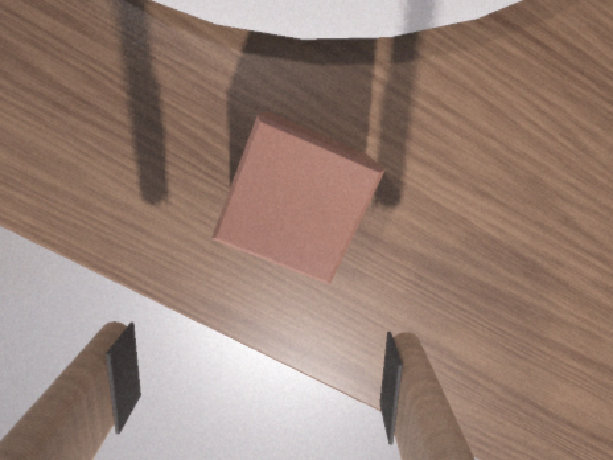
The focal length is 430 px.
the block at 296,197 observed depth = 106mm
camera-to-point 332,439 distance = 1278mm
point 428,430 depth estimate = 78mm
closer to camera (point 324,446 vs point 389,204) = point 389,204
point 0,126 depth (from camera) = 133mm
